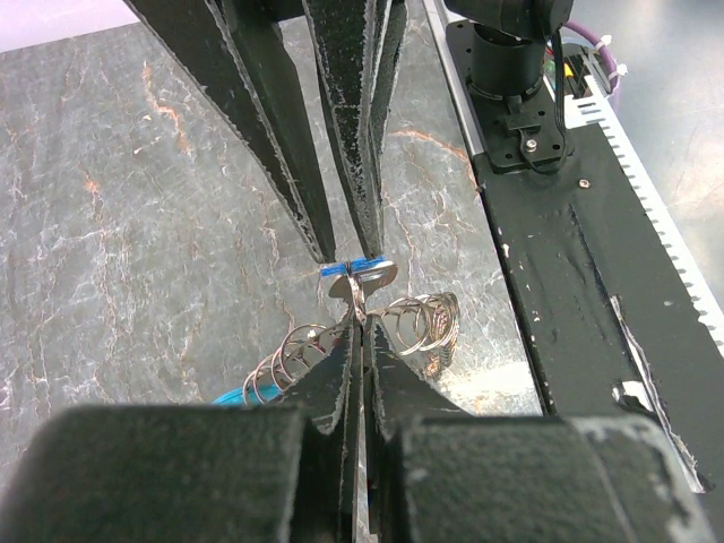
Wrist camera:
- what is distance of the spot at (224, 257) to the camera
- 37.8 centimeters.
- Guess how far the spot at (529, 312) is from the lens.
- 31.8 centimeters.
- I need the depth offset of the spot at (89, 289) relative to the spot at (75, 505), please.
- 35.4 centimeters.
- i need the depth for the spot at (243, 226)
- 38.9 centimeters.
